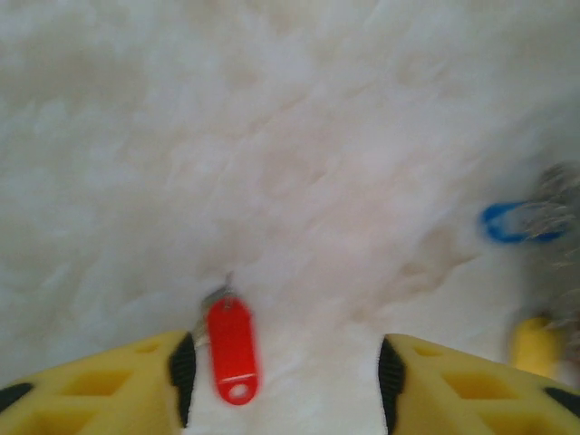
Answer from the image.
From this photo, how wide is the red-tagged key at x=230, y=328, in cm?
2.0 centimetres

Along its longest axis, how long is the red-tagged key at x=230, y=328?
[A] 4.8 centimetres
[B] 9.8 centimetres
[A]

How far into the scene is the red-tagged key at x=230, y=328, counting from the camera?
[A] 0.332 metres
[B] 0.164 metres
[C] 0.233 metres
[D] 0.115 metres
[B]

